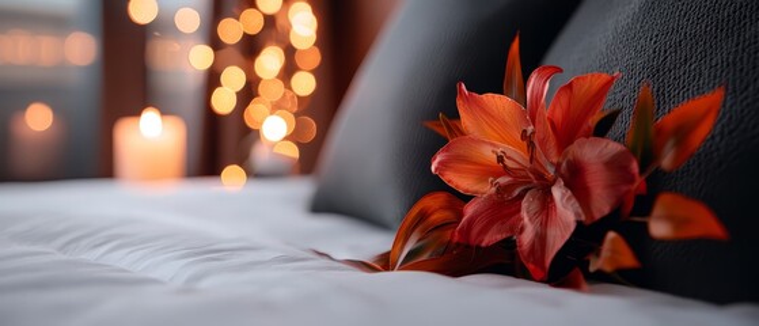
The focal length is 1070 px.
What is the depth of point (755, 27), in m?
0.743
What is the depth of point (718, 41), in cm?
75.5
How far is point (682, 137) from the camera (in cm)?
69.6
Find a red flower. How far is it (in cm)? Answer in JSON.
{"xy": [535, 165], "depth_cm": 74.7}
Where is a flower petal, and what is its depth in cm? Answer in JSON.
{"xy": [470, 163], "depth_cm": 76.7}
